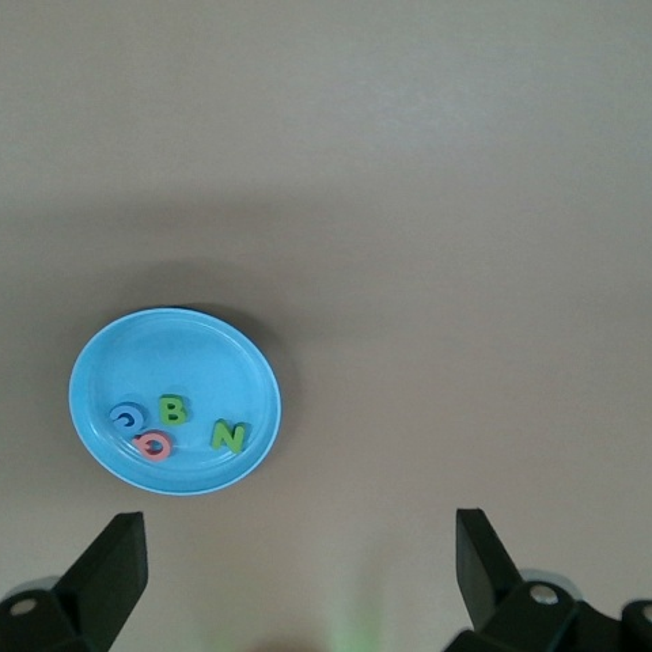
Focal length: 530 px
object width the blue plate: 197 millimeters.
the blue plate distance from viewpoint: 515 millimeters.
